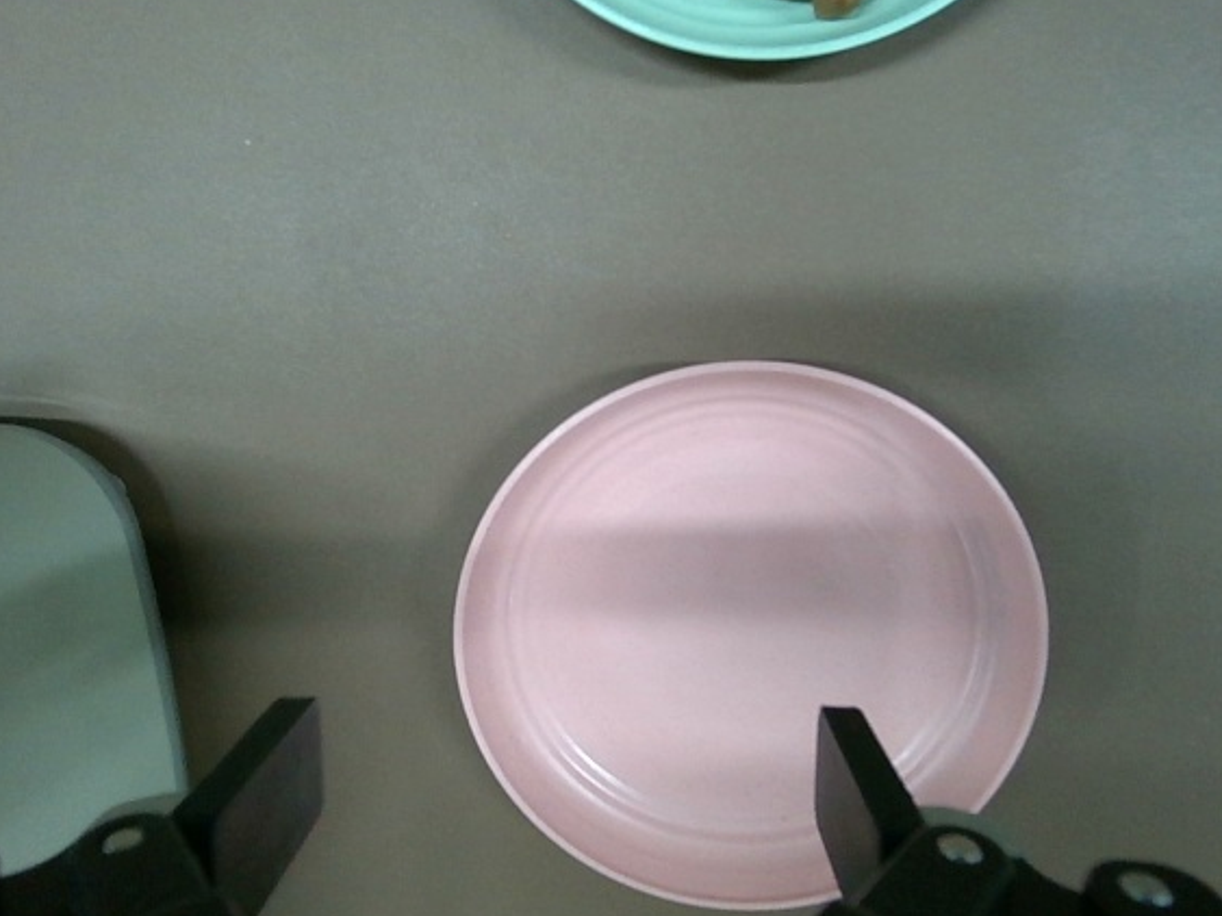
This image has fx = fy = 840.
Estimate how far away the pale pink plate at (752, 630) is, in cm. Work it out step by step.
Physical size ≈ 19.8 cm
Edges: (497, 776), (997, 482)
Apparent size = √((997 − 497)² + (776 − 482)²) = 580 px
Depth = focal length × physical size / apparent size = 840 × 19.8 / 580 = 28.7 cm
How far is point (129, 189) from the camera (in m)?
0.288
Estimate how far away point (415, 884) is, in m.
0.336
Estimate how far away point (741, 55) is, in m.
0.245
